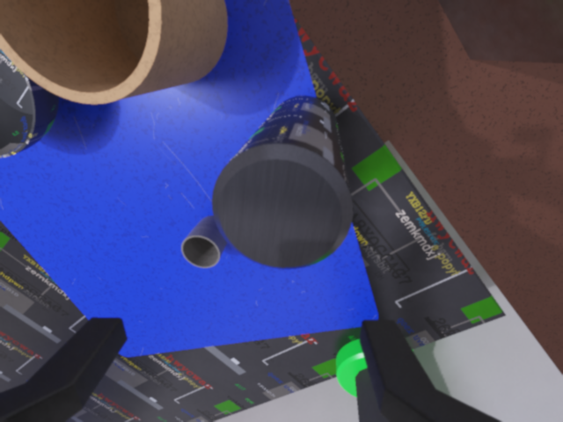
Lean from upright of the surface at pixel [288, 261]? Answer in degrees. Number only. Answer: 90
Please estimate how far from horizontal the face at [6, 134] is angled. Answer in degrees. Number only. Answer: 60
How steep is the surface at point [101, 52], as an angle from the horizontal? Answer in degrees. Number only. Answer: 89
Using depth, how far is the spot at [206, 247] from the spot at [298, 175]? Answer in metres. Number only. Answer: 0.20
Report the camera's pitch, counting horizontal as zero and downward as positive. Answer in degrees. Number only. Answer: 61
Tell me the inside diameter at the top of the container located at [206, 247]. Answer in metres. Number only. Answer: 0.03
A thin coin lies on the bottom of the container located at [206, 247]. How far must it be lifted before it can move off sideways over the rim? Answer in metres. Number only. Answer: 0.03
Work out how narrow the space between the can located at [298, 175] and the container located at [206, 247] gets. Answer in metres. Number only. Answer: 0.08
